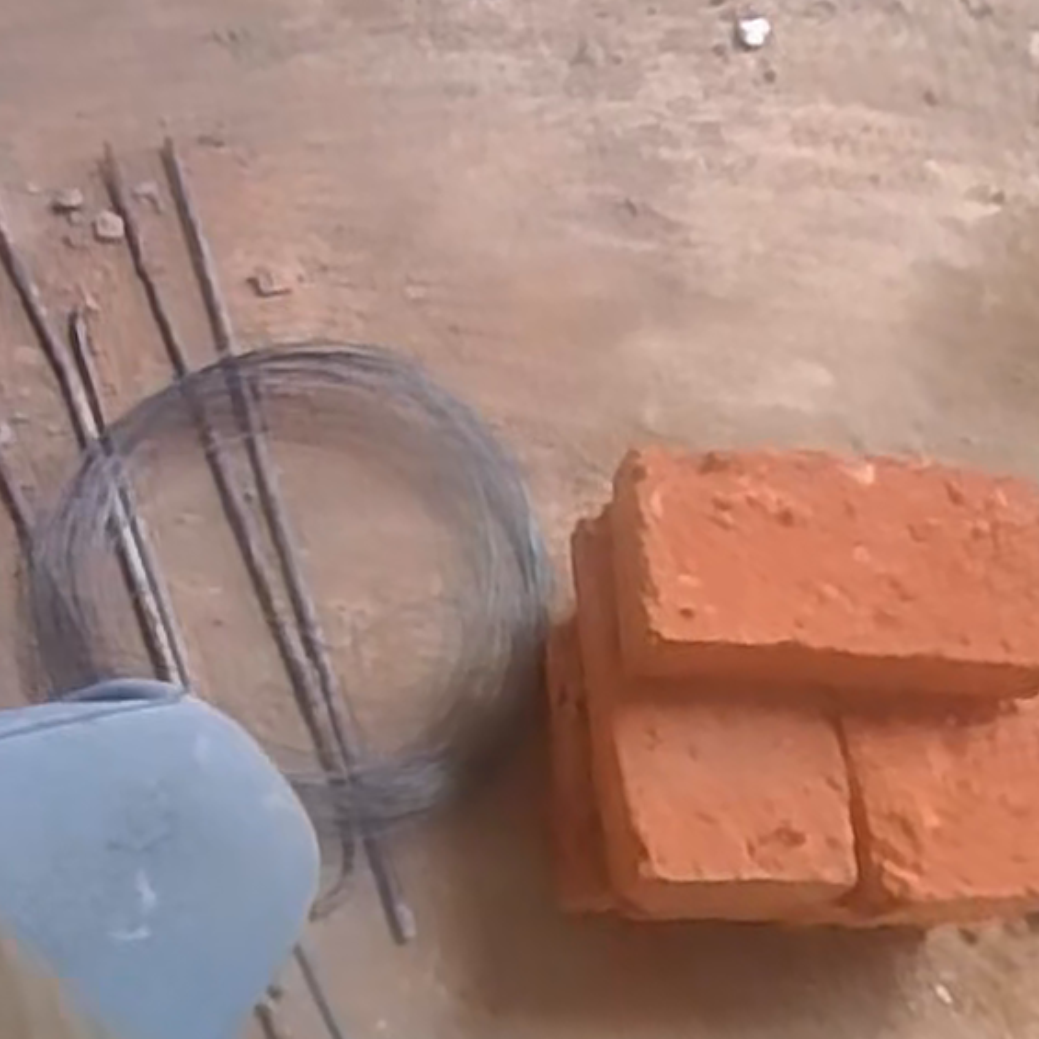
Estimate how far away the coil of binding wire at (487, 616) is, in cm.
85.3
